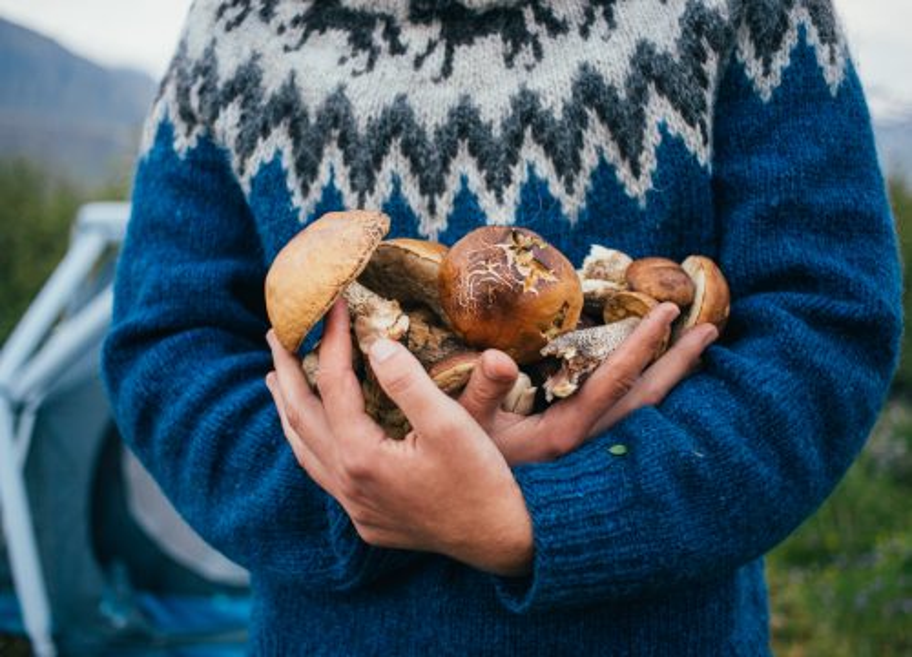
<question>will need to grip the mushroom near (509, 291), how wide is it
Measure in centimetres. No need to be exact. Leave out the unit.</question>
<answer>9</answer>
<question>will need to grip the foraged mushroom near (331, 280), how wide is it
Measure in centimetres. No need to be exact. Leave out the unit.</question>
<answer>10</answer>
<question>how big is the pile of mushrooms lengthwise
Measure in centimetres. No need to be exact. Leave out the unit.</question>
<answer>28</answer>
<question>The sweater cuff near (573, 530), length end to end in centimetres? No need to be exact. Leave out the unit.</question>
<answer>11</answer>
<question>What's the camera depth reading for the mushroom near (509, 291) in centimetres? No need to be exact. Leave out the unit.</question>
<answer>72</answer>
